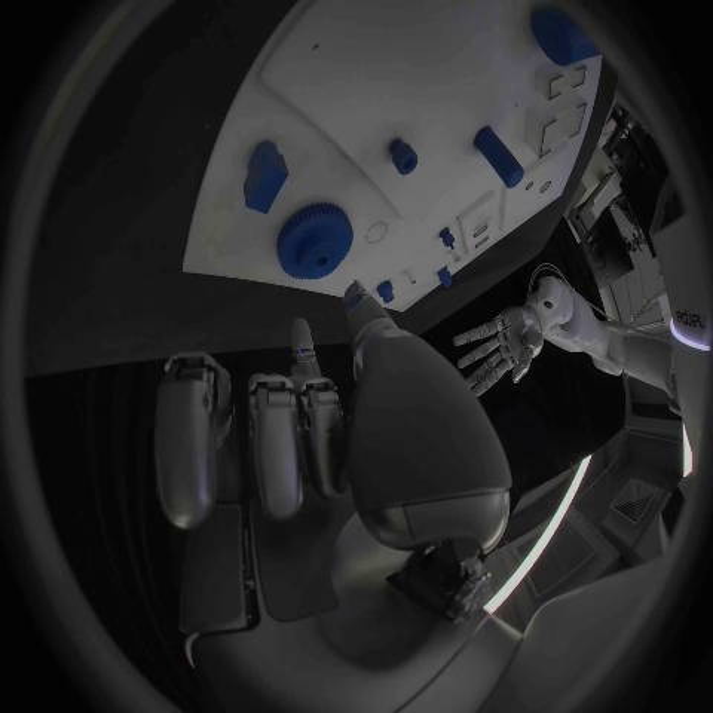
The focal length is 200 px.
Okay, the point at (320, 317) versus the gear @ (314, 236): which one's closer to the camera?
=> The gear @ (314, 236) is closer.
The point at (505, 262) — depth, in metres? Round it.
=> I'd say 0.41 m.
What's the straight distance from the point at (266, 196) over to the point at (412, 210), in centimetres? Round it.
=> I'd say 12 cm.
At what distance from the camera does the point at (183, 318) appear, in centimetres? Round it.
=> Around 16 cm.
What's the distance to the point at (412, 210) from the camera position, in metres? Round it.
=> The depth is 0.14 m.
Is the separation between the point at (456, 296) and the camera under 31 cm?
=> No.
